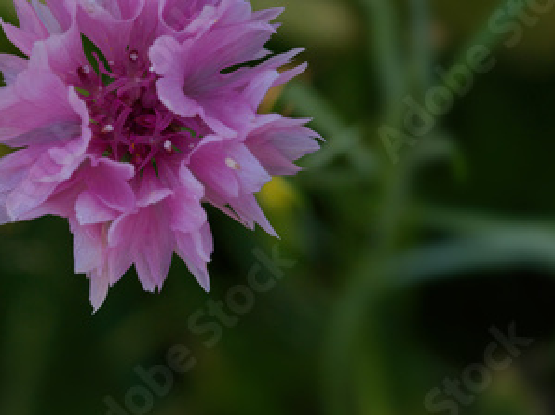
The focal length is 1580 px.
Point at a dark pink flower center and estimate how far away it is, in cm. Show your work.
Location: (133, 114)
Edges: (88, 66), (172, 155)
Size in the image = sqrt((172 - 88)**2 + (155 - 66)**2) = 122 px
Actual size ~ 1.3 cm
Depth = focal length * actual size / size in the image = 1580 * 1.3 / 122 = 16.8 cm
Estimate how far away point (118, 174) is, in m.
0.159
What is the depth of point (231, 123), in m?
0.160
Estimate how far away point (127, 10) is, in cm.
16.4
